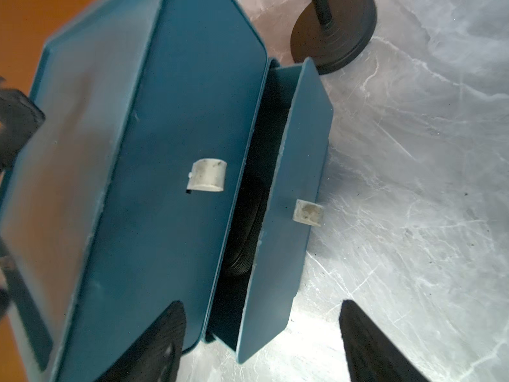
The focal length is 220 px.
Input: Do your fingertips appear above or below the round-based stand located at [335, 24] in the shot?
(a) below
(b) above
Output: a
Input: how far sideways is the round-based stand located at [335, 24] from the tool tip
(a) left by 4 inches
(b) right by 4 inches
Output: b
